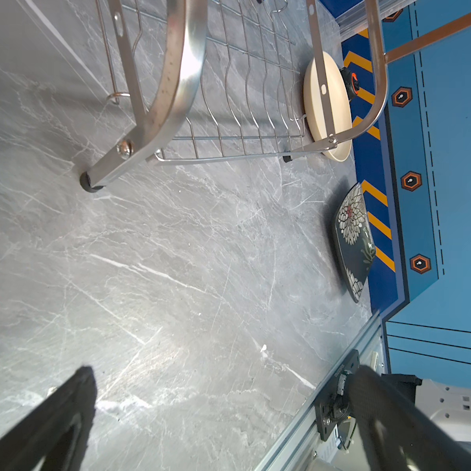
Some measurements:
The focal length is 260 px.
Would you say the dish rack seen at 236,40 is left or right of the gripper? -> The answer is right.
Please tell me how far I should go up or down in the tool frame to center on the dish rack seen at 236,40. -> Move the gripper 5.7 in up.
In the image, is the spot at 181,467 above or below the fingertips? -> The spot at 181,467 appears below the fingertips in the image.
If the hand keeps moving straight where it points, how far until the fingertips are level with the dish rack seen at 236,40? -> About 14.4 in along the axis.
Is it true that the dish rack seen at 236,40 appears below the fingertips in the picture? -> No.
